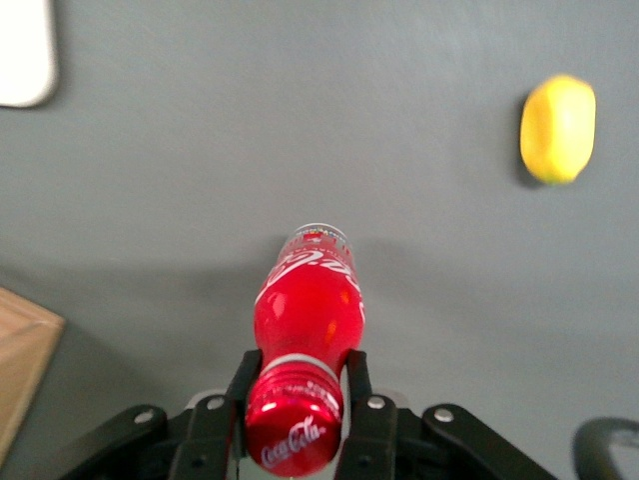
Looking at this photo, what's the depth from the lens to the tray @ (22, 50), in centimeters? 33.3 cm.
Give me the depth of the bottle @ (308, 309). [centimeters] 14.9 cm.
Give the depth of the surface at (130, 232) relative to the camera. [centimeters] 36.7 cm.
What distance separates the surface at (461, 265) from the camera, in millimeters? 374 mm.
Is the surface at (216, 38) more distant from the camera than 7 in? Yes.
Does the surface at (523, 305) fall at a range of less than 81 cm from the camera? Yes.
